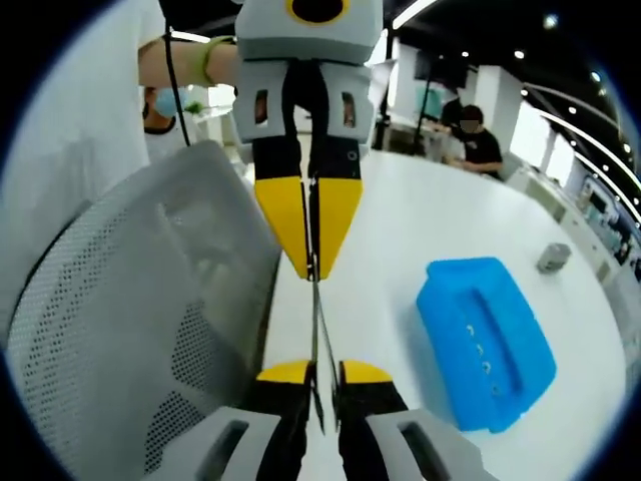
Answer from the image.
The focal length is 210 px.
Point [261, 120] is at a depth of 8.9 centimetres.
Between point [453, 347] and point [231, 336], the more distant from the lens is point [231, 336].
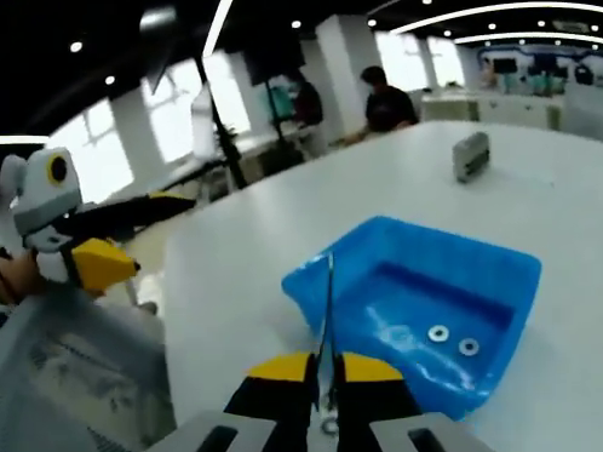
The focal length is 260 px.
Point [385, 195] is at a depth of 42.1 centimetres.
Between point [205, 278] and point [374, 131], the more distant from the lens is point [374, 131].
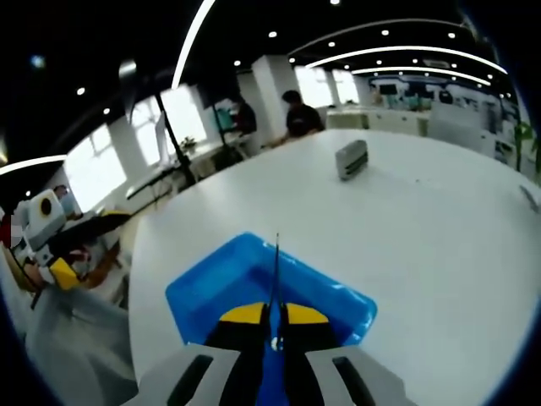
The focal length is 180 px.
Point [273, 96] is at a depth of 316.4 centimetres.
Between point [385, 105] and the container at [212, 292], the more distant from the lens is point [385, 105].
